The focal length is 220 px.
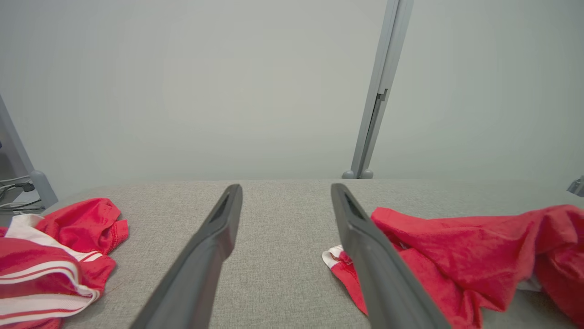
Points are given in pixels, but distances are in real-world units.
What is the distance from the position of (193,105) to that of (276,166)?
0.290 m

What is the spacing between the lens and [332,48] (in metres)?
0.565

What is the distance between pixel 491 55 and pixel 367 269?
0.864m

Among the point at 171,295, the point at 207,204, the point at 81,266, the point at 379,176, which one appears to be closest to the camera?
the point at 171,295

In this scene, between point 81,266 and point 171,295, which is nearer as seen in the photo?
point 171,295

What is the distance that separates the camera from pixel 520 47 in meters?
0.609

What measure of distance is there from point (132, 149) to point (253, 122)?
0.358 m

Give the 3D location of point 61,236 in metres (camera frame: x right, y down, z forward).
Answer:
(-0.254, 0.067, 0.230)

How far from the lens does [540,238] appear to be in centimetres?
18.6

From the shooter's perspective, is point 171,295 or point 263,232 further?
point 263,232

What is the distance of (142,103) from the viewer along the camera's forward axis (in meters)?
0.568

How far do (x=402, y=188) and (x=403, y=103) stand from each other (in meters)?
0.364

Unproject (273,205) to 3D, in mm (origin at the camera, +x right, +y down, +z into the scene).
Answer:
(-30, 46, 340)

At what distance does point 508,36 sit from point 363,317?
0.856 metres

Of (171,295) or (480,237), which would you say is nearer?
(171,295)

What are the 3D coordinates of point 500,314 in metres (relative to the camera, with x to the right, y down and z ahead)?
(0.202, 0.136, 0.206)

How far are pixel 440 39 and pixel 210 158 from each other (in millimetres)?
727

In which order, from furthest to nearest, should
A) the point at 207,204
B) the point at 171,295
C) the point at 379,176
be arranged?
the point at 379,176
the point at 207,204
the point at 171,295

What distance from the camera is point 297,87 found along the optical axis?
60.0cm

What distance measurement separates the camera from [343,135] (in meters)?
0.687

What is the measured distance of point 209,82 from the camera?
1.858ft

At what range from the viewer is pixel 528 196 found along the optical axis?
44.7cm

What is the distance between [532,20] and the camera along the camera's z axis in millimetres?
574
